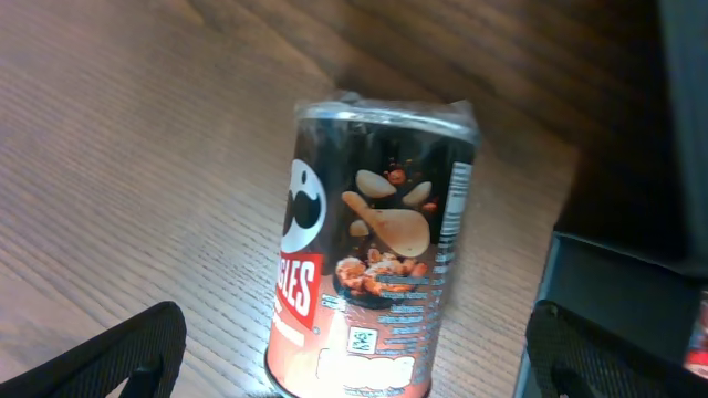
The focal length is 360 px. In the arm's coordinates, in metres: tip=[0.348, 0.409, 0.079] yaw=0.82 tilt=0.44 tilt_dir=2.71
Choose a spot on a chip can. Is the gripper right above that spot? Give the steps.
Chip can: at (371, 254)
Spot straight below the gripper: (359, 307)
Gap right in the image ≈ 0.004 m
Gap up in the image ≈ 0.016 m
Image right, in the arm's axes = (cos(yaw), sin(yaw)) = (cos(0.82), sin(0.82)) = (0.682, 0.731)
Image up, in the arm's axes = (-sin(yaw), cos(yaw)) = (-0.731, 0.682)
Move = gap right × image right + gap up × image up = 0.004 × (0.682, 0.731) + 0.016 × (-0.731, 0.682) = (-0.009, 0.014) m
Target = tip + move = (0.348, 0.409) + (-0.009, 0.014) = (0.339, 0.423) m
Distance to move = √((-0.009)² + 0.014²) = 0.017 m
Lined up (within 0.02 m)? 0.017 < 0.02, so yes
